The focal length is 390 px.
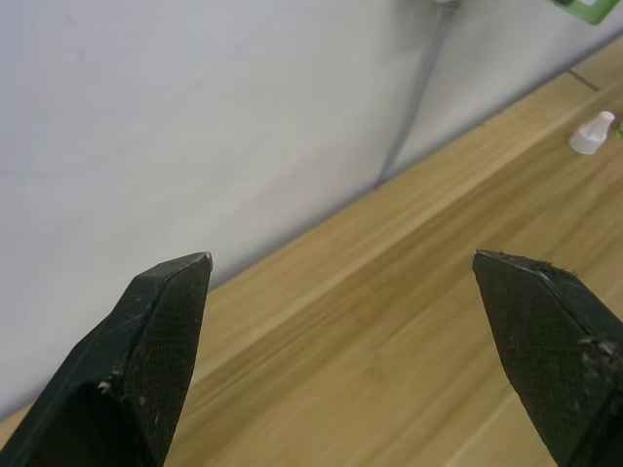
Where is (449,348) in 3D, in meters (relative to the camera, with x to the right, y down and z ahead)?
(0.101, 0.084, 0.281)

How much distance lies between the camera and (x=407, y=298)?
12.02 inches

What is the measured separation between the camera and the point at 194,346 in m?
0.09

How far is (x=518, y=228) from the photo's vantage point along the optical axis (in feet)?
1.12

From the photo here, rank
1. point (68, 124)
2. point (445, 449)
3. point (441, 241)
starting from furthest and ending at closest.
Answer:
point (441, 241) → point (445, 449) → point (68, 124)

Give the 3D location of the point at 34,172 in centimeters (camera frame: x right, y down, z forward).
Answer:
(-12.5, -2.8, 17.2)

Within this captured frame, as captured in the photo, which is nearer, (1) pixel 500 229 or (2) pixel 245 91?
(2) pixel 245 91

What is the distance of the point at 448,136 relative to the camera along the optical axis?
0.43m

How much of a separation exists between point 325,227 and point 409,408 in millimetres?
163

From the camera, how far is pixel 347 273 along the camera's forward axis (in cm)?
32.1

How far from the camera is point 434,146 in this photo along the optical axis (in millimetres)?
421

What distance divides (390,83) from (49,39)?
0.736 ft

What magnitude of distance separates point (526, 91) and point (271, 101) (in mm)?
406

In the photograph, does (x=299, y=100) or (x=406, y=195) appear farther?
(x=406, y=195)

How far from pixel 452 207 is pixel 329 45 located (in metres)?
0.20

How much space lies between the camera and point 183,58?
182 millimetres

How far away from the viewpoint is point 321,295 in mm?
309

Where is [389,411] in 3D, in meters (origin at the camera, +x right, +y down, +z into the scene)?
(0.052, 0.119, 0.257)

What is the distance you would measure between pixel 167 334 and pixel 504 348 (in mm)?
73

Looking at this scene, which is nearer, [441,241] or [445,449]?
[445,449]

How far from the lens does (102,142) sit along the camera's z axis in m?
0.18

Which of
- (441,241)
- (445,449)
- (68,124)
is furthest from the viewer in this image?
(441,241)

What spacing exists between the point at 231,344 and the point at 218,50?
19.9cm
